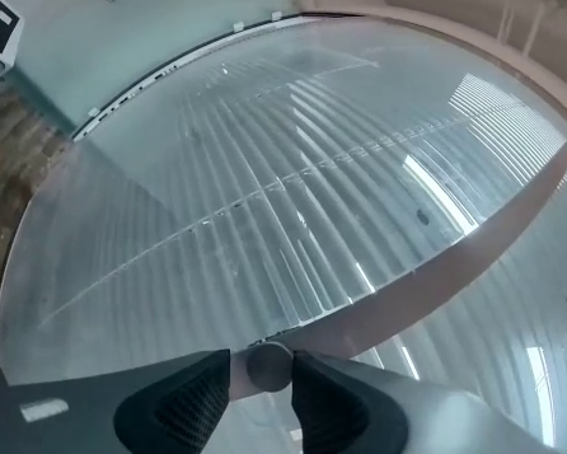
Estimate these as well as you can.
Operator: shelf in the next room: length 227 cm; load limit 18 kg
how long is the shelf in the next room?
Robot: 227 cm
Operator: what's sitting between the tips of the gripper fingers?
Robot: a round, knob-like thing
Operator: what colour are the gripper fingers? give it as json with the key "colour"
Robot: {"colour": "black"}
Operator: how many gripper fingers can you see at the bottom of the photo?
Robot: there are two gripper fingers.
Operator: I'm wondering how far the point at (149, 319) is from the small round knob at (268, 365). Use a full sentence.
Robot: A straight line from the small round knob at (268, 365) to the point at (149, 319) would be 6.6 inches long.
